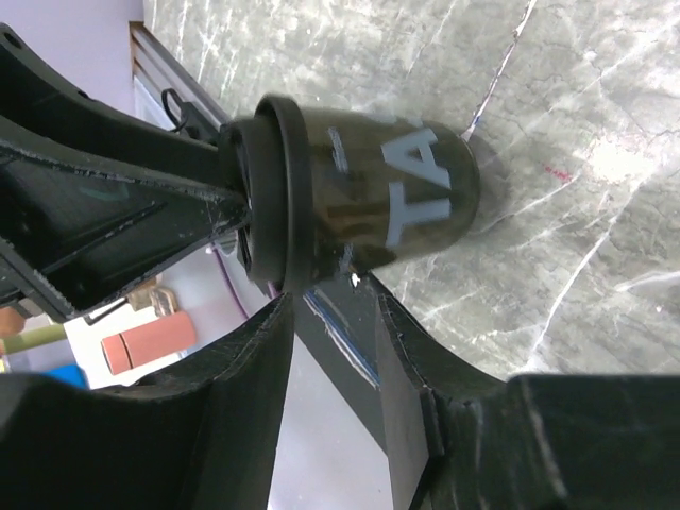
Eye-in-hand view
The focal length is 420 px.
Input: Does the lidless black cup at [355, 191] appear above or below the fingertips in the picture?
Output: Above.
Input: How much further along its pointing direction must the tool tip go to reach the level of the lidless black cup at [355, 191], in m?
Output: 0.04 metres.
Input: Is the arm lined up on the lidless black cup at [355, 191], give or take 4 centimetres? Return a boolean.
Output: True
